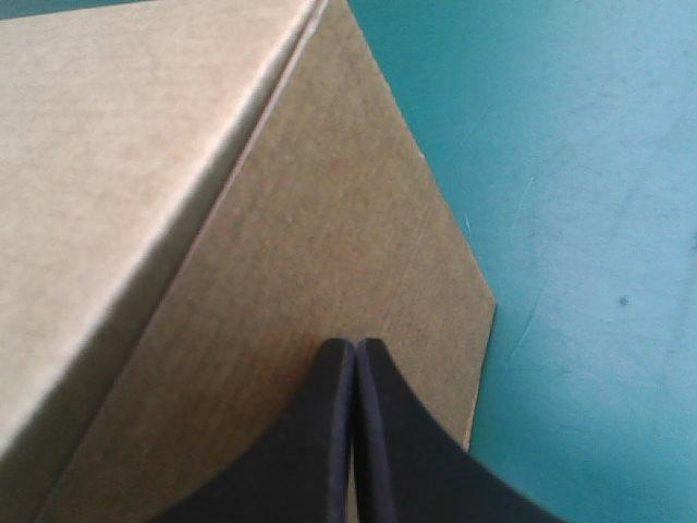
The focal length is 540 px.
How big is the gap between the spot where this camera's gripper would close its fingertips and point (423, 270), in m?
0.05

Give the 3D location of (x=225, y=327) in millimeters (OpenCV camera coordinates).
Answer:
(-21, 16, 92)

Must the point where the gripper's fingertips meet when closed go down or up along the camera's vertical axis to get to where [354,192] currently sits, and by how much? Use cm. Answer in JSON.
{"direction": "up", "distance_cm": 4.2}

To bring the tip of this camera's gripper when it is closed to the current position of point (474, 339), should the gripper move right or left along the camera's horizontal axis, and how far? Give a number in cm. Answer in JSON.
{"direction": "right", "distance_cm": 5.1}

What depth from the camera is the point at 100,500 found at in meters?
0.08

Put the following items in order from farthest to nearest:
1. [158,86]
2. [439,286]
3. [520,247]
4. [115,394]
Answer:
[520,247], [439,286], [158,86], [115,394]

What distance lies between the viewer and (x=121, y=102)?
0.345ft

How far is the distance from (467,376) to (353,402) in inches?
5.27

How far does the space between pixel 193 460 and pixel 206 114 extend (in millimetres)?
58

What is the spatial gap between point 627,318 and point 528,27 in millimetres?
158

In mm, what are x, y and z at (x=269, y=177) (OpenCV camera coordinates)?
(-14, -11, 96)

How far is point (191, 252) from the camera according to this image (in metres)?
0.08

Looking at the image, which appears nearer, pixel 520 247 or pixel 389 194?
pixel 389 194

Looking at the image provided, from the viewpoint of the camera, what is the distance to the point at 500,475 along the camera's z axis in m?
0.22

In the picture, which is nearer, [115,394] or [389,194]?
[115,394]

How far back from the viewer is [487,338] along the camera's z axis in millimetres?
242

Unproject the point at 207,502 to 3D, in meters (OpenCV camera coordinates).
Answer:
(-0.016, 0.030, 0.062)

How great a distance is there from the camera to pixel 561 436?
220 millimetres

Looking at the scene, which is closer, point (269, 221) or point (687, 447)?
point (269, 221)

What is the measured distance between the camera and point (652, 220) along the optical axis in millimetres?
231

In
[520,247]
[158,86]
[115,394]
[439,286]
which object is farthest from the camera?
[520,247]

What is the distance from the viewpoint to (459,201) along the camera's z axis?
0.27 meters

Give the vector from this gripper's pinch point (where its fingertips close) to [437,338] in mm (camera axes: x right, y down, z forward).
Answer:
(29, 3, 62)

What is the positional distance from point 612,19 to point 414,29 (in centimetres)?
10.5

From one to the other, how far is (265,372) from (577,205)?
19.1cm

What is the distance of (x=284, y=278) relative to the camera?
0.343ft
